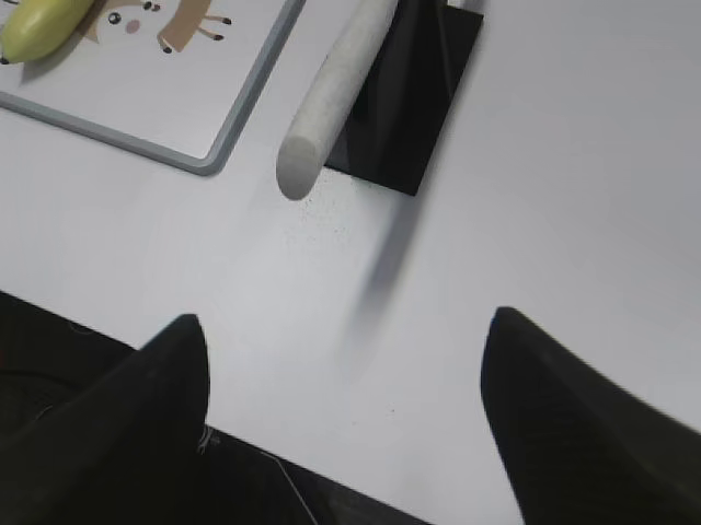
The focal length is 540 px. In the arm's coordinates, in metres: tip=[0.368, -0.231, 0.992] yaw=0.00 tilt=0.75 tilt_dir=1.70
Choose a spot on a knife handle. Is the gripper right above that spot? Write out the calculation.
Knife handle: at (329, 100)
Going straight down, the gripper lands at: (386, 394)
Error right in the picture ~ -0.013 m
Error up in the picture ~ 0.111 m
Picture right, in the arm's axes = (cos(yaw), sin(yaw)) = (cos(0.00), sin(0.00)) = (1.000, 0.000)
Picture up, in the arm's axes = (-sin(yaw), cos(yaw)) = (0.000, 1.000)
Move = error right * picture right + error up * picture up = -0.013 * (1.000, 0.000) + 0.111 * (0.000, 1.000) = (-0.013, 0.111) m
Goal = tip + move = (0.368, -0.231) + (-0.013, 0.111) = (0.355, -0.120) m
Length of the move = sqrt((-0.013)**2 + 0.111**2) = 0.112 m
Lined up (within 0.02 m)? 0.112 >= 0.02, so no
